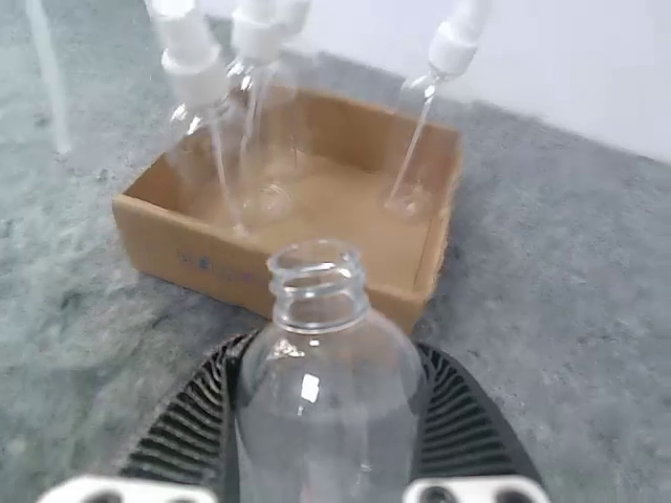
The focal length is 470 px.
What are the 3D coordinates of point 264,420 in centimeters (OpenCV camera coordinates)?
(-1.4, 3.7, 10.3)

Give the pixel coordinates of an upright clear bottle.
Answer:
[326,389]

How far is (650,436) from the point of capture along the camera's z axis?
0.228 meters

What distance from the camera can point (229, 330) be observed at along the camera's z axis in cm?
24.9

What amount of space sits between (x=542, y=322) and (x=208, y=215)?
21.0 cm

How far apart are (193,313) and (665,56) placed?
0.388m

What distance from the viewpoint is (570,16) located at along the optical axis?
0.367m

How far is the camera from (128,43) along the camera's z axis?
453 mm

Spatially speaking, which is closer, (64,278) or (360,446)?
(360,446)

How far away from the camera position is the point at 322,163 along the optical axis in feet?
1.154

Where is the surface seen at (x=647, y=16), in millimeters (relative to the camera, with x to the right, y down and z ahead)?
(233, -172, 348)

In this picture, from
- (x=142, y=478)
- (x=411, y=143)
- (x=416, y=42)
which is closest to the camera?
(x=142, y=478)

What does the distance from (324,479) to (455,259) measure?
211 mm

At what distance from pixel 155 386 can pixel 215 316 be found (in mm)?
45

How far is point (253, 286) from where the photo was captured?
0.809ft

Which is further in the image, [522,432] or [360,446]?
[522,432]

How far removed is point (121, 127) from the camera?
363mm

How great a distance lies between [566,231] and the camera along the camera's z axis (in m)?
0.321
